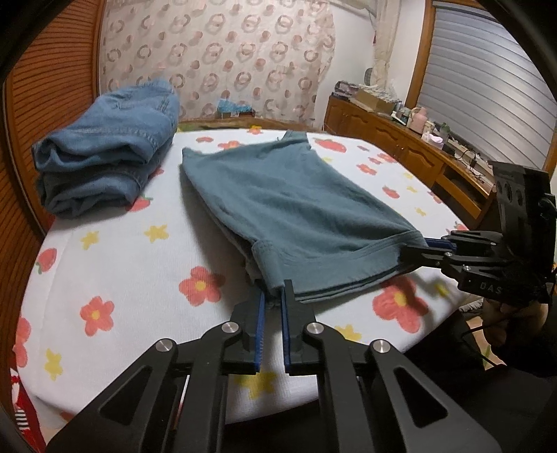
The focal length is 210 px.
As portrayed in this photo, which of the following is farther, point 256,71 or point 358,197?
point 256,71

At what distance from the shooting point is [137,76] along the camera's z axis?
1.250 meters

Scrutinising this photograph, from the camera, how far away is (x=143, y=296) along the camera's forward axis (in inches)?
5.37

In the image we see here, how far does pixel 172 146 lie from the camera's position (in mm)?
331

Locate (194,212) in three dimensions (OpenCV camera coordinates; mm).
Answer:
(-81, -22, 213)

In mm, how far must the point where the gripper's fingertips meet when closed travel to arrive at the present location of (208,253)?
74

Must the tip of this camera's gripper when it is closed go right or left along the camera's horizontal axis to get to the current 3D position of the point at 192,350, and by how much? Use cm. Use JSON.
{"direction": "left", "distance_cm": 2.9}

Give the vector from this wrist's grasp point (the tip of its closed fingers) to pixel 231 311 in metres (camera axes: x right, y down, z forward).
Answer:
(-0.029, 0.019, 0.013)

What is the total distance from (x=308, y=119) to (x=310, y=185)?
7.062 feet

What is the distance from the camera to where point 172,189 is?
0.238 metres

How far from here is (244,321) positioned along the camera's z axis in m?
0.083

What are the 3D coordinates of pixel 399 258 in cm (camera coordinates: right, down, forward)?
(12.0, 2.3, 17.9)

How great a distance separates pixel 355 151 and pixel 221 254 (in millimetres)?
413

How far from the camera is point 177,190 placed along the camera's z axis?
23.7cm

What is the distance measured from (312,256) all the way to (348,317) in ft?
0.189

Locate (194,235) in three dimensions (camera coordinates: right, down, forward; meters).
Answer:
(-0.072, 0.001, 0.190)

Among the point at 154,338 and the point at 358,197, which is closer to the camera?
the point at 154,338

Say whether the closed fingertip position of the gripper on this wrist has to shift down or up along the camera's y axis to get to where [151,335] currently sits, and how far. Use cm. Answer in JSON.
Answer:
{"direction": "down", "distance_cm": 3.3}

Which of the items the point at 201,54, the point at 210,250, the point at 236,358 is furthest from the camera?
the point at 201,54

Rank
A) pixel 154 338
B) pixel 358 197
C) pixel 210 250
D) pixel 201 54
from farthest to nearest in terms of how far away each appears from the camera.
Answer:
1. pixel 201 54
2. pixel 358 197
3. pixel 210 250
4. pixel 154 338

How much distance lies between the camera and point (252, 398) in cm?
10.1

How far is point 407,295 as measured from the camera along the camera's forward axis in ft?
0.567

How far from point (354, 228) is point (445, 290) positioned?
138 mm

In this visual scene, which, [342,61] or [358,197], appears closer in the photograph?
[358,197]

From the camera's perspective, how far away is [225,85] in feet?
5.278

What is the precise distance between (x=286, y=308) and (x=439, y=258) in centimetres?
14.5

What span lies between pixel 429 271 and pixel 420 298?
2.00 inches
